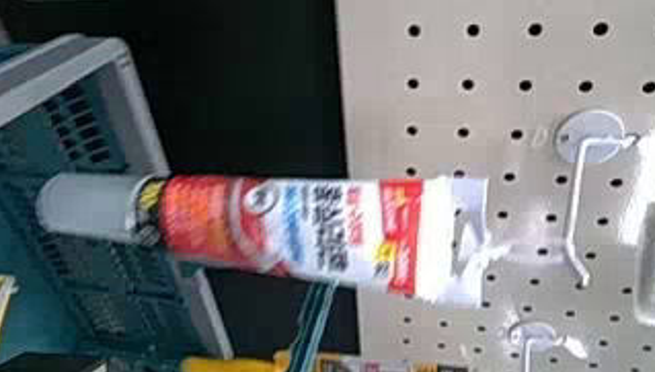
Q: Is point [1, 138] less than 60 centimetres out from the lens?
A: yes
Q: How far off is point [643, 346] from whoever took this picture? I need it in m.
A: 0.321
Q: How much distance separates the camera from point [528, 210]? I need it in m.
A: 0.274
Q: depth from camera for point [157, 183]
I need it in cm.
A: 21.1
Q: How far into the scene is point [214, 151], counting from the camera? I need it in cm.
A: 35.6
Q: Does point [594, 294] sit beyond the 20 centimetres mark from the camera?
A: yes
